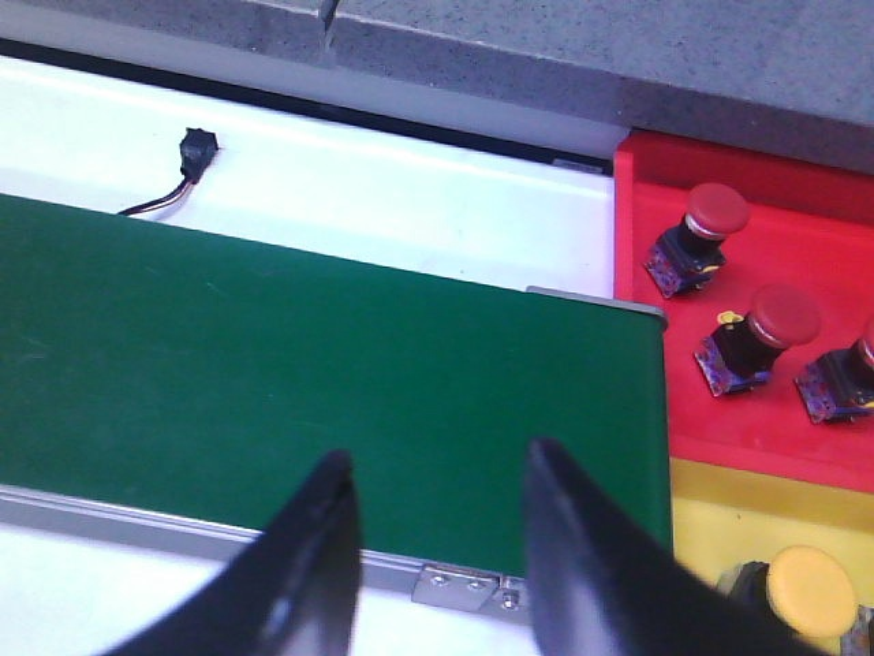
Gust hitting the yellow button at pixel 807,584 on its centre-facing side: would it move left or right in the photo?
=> right
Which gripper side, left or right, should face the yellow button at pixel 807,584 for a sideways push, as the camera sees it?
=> right
